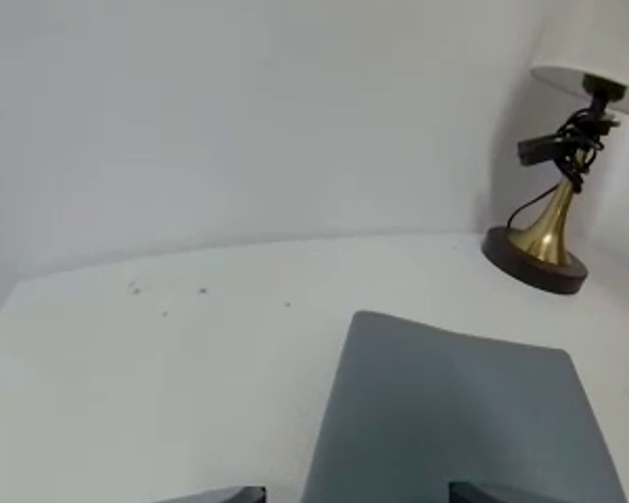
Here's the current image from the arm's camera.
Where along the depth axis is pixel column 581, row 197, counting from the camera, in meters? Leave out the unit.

0.468

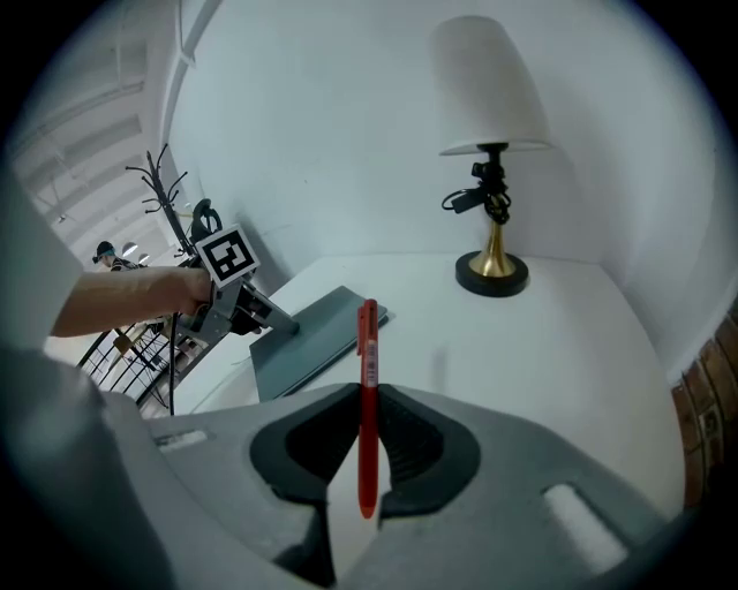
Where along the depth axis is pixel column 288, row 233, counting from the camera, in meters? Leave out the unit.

0.668

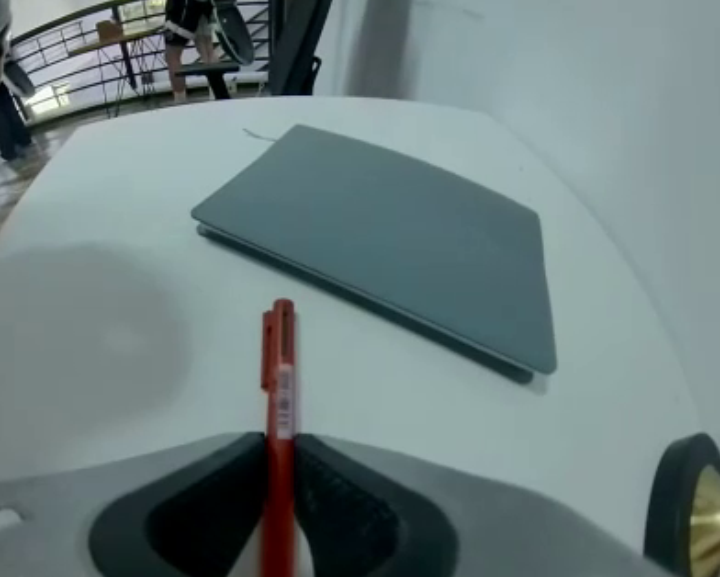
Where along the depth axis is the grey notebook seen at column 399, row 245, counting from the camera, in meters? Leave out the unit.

0.178

